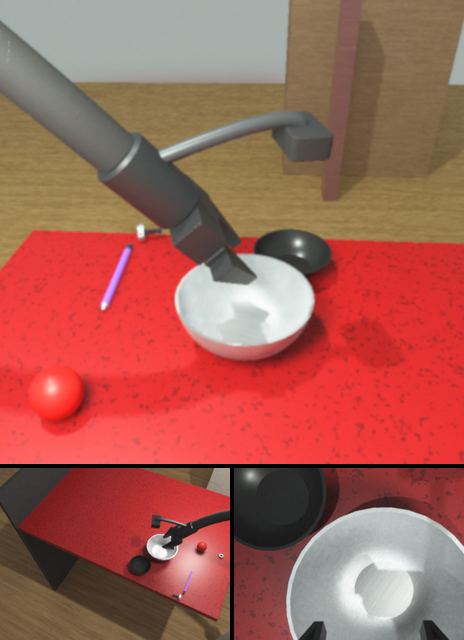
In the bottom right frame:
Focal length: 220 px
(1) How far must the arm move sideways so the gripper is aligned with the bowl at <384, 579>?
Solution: 12 mm right.
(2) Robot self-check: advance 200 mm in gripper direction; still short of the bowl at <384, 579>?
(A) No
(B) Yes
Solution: A
